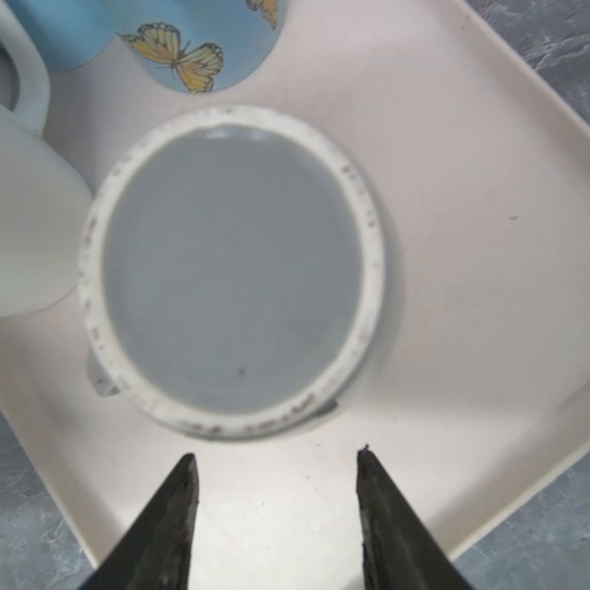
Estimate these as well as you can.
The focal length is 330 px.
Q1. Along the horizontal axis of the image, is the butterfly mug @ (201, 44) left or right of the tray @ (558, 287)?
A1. left

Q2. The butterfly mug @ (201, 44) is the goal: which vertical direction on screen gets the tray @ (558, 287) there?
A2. up

